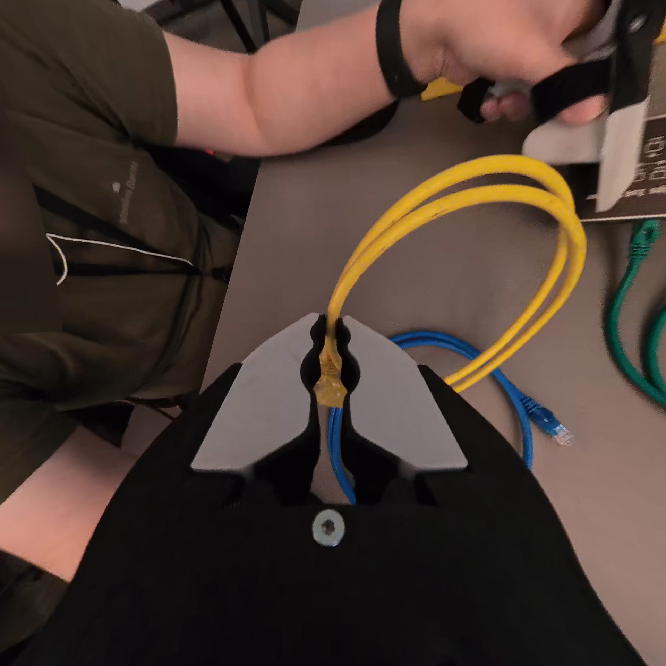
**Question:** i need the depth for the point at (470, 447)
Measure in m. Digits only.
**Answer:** 0.068

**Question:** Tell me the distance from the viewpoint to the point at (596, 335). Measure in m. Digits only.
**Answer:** 0.220

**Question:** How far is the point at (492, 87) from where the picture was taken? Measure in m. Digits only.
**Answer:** 0.225

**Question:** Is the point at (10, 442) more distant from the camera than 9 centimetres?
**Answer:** Yep

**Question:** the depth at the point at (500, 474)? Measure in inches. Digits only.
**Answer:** 2.5

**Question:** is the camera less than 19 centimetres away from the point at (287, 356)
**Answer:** Yep

